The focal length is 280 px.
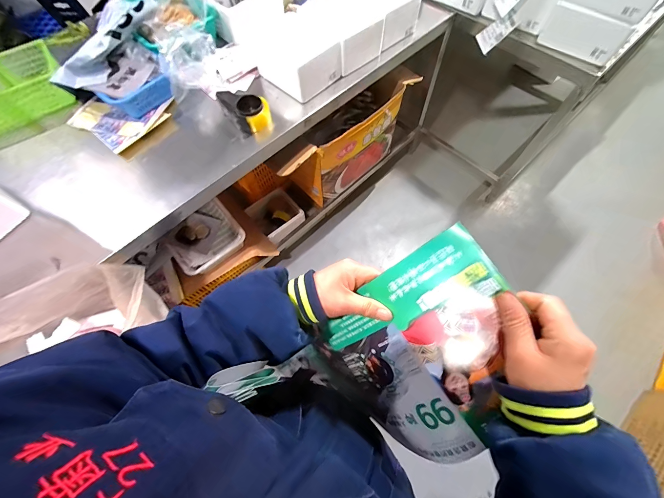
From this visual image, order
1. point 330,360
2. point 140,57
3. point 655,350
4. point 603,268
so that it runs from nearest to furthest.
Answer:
point 330,360 < point 140,57 < point 655,350 < point 603,268

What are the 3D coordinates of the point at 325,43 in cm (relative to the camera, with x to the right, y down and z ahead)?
(-2.2, -74.5, 101.7)

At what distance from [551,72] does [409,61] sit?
1220 millimetres

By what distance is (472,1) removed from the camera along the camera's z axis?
0.98 meters

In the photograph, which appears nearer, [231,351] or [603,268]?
[231,351]

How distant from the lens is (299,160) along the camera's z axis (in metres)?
0.98

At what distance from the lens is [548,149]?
1.56m

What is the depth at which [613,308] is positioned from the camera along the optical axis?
126.0cm

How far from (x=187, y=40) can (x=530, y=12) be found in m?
1.09

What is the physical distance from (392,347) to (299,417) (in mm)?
153

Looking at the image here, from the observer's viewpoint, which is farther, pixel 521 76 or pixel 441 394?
pixel 521 76

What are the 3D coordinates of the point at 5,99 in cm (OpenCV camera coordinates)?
(-92.0, -42.0, 79.1)

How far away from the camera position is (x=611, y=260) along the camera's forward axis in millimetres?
1316

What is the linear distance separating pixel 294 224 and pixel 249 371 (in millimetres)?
1159

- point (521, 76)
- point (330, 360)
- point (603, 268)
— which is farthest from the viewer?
point (521, 76)

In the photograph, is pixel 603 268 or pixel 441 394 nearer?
pixel 441 394

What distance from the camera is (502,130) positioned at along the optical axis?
1.91m

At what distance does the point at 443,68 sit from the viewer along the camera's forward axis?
174.4 centimetres

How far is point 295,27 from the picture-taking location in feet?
3.35

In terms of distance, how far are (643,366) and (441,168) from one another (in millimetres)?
1238

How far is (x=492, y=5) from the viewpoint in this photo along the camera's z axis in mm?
958

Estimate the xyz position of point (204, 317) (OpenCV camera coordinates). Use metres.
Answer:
(-0.134, 0.072, 0.295)

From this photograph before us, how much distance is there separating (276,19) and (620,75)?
229.2 centimetres
